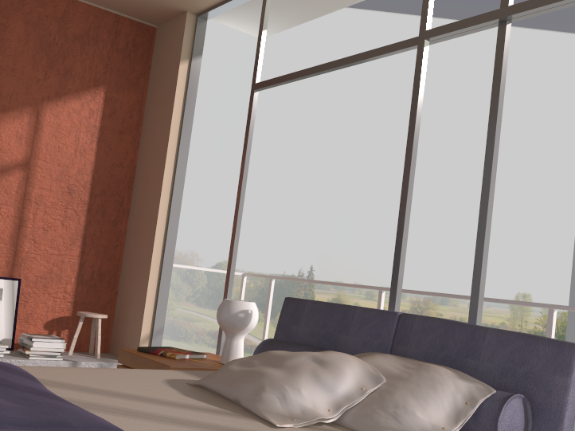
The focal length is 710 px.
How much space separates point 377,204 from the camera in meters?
22.6

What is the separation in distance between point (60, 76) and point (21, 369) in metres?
3.70

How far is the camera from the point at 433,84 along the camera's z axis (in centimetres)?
2288

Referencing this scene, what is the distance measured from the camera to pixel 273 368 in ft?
8.40

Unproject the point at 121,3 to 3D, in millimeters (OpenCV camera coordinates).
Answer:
(-1365, -1747, 5969)

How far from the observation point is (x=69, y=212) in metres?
5.93

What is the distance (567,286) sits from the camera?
2186 centimetres

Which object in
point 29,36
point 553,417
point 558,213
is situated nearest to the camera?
point 553,417

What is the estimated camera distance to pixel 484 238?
3.19 m

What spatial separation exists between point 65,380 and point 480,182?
21056 millimetres

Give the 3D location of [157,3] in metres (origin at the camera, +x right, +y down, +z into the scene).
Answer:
(-1.05, -1.72, 5.85)

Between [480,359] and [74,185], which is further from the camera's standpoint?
[74,185]

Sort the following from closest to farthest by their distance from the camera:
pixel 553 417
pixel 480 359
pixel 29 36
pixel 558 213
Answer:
pixel 553 417
pixel 480 359
pixel 29 36
pixel 558 213

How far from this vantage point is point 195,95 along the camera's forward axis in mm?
5921

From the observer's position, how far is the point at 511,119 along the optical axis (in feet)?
74.1

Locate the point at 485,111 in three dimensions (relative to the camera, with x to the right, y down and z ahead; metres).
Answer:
(6.43, -3.37, 22.66)

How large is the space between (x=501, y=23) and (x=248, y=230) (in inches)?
774

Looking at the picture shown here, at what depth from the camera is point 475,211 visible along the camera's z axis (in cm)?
2232

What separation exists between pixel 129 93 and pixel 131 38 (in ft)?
1.57

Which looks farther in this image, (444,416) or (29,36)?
(29,36)

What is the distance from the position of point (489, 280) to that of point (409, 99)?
640 centimetres

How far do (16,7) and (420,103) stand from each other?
3640 mm

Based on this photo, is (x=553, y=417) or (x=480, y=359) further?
(x=480, y=359)
